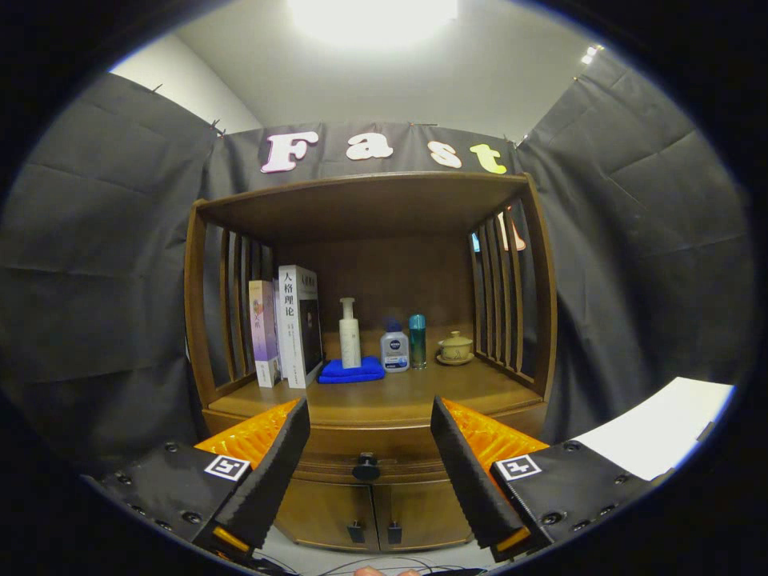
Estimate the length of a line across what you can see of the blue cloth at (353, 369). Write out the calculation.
True size ≈ 12.4 cm
Edges: (321, 373), (382, 367)
Size in pixels = √((382 − 321)² + (373 − 367)²) = 61 px
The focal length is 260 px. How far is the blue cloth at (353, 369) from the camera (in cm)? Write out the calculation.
Distance from the camera = focal length × true size / size in pixels = 260 × 12.4 / 61 = 52.9 cm
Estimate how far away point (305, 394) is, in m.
0.426
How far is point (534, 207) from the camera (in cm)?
32.4
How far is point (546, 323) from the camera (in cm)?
31.8
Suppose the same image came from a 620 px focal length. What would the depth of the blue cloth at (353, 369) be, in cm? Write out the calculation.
Distance from the camera = focal length × true size / size in pixels = 620 × 12.4 / 61 = 126.0 cm
